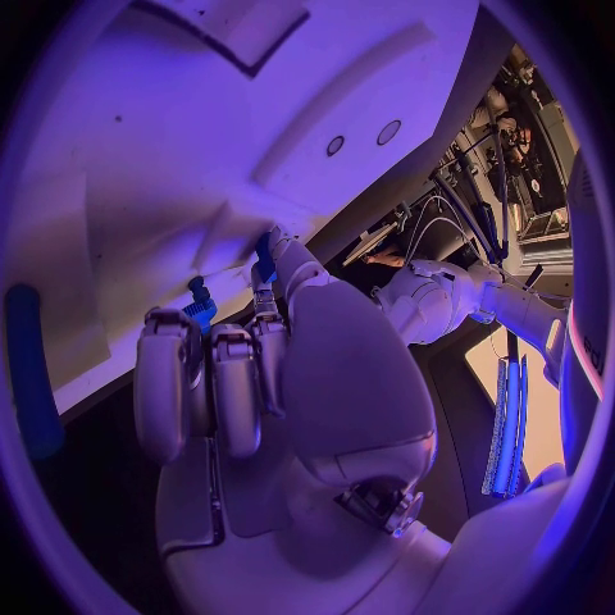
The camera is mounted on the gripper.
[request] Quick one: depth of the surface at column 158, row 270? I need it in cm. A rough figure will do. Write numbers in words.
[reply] eight centimetres
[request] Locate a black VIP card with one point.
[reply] not found
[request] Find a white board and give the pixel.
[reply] column 192, row 155
